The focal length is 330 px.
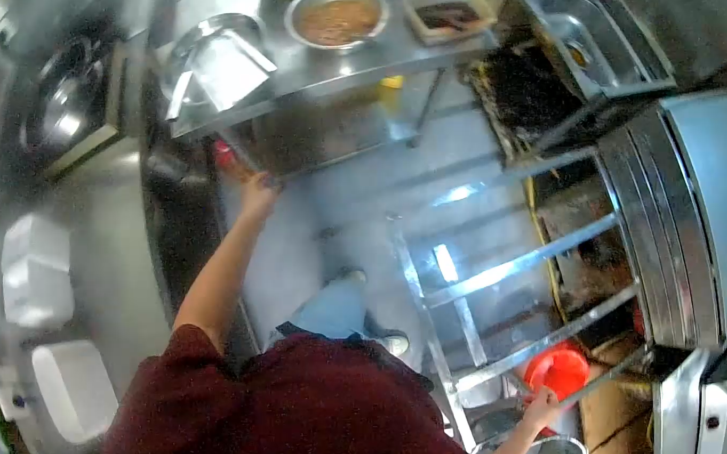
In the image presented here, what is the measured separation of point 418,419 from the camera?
30.8 cm

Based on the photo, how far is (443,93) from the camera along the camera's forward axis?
4.581ft

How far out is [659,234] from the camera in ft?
1.935

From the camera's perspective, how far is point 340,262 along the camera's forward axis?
148.5cm

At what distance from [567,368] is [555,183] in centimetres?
76.7

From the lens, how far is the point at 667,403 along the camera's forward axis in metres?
0.540

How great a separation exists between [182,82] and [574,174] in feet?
3.915

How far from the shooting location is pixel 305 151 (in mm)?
1457

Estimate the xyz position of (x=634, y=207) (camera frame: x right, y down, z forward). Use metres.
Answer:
(0.724, -0.046, 0.660)

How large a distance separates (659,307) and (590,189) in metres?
0.466

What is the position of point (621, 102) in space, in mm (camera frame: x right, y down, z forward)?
(741, -362, 685)

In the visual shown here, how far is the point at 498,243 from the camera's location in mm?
1398

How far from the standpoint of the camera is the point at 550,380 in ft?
3.581

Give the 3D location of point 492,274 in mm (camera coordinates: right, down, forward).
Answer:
(304, 115, 730)

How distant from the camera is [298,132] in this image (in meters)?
1.412
